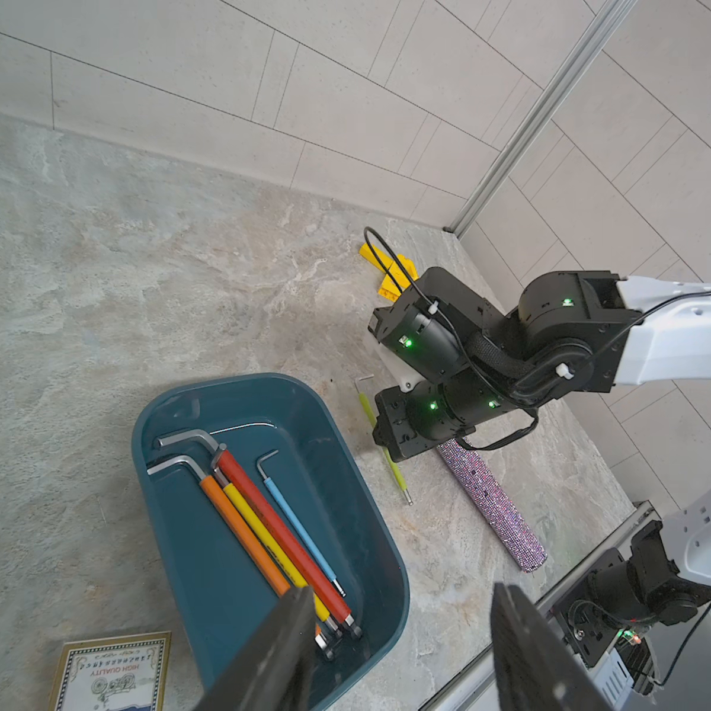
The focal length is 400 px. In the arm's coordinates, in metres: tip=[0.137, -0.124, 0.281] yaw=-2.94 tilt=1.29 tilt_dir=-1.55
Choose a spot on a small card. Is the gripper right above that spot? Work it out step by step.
Small card: at (112, 672)
Spot straight below the gripper: below the picture
Offset right in the picture ≈ -0.053 m
Offset up in the picture ≈ 0.014 m
Picture right, in the arm's axes = (cos(yaw), sin(yaw)) = (cos(-2.94), sin(-2.94)) = (-0.980, -0.200)
Picture up, in the arm's axes = (-sin(yaw), cos(yaw)) = (0.200, -0.980)
Move = offset right · picture right + offset up · picture up = -0.053 · (-0.980, -0.200) + 0.014 · (0.200, -0.980) = (0.055, -0.003) m
Target = tip + move = (0.137, -0.124) + (0.055, -0.003) = (0.192, -0.127) m
Length of the move = √(0.055² + (-0.003)²) = 0.055 m
Lined up (within 0.02 m)? 0.055 ≥ 0.02, so no
